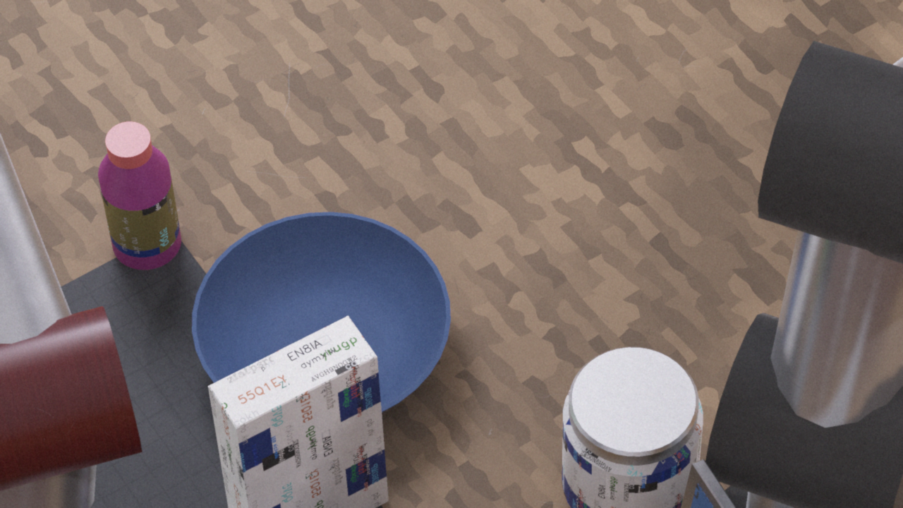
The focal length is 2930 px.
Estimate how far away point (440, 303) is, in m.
1.970
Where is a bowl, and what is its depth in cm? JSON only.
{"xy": [319, 289], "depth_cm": 201.6}
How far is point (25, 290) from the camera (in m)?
1.549
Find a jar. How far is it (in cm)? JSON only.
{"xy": [630, 431], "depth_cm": 182.8}
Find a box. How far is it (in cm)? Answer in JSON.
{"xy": [304, 425], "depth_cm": 179.4}
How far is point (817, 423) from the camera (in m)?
1.680
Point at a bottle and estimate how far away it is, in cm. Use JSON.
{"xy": [138, 199], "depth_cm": 196.8}
